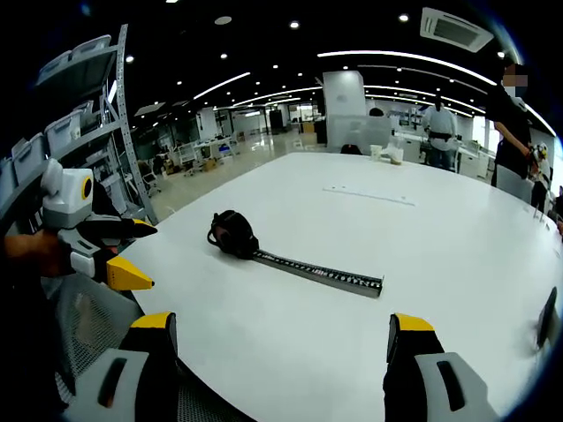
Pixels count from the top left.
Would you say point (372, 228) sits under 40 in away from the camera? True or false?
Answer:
True
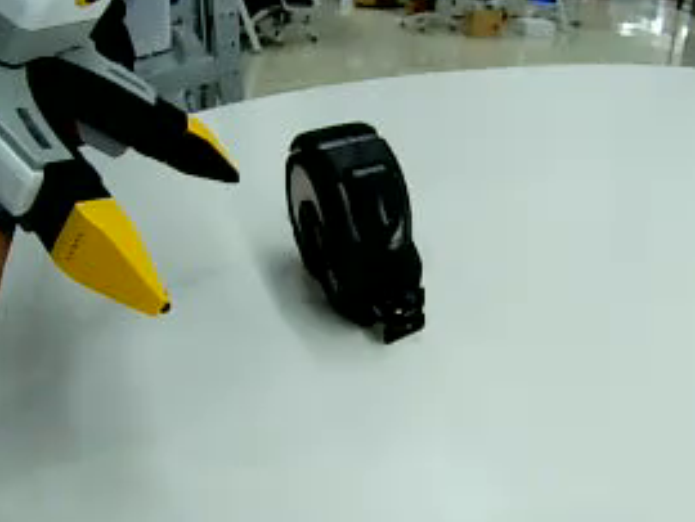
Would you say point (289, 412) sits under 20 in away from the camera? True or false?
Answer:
True
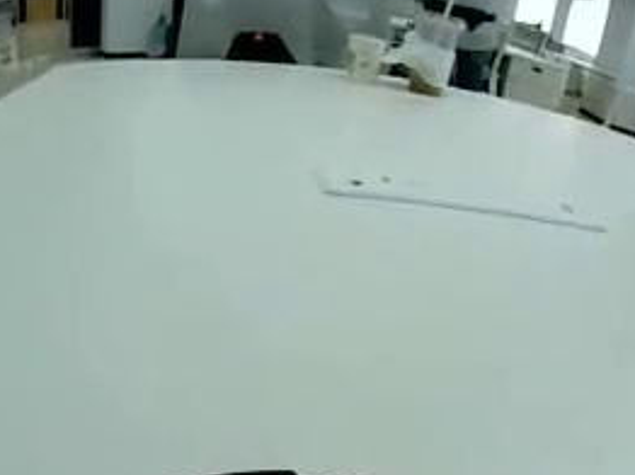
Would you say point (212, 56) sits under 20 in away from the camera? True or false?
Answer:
False
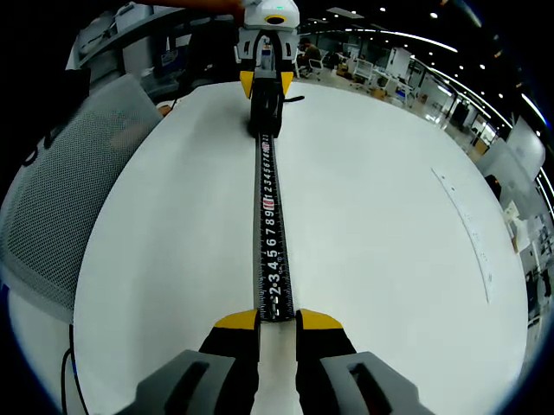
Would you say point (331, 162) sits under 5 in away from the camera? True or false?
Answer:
False
